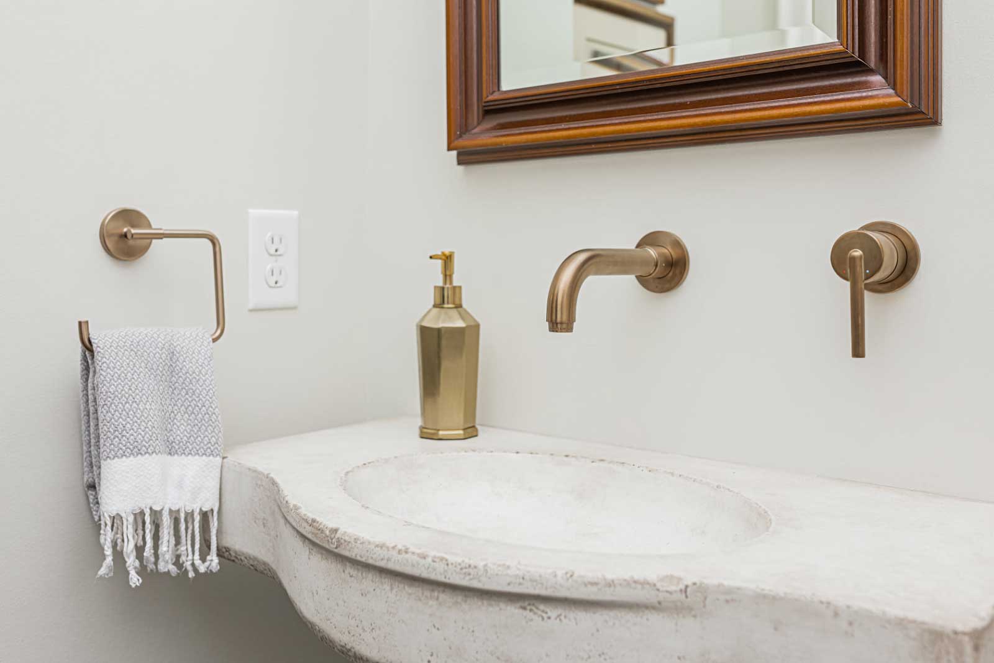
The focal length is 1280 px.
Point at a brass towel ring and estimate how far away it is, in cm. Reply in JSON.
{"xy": [137, 243], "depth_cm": 136.4}
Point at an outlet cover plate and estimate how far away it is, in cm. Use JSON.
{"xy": [268, 260], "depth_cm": 150.0}
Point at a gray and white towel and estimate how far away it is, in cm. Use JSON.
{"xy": [151, 447], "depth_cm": 127.1}
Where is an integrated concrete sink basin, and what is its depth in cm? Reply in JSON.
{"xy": [558, 503], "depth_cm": 133.3}
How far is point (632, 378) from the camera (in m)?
1.393
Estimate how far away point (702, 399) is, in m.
1.341
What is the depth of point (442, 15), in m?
1.538
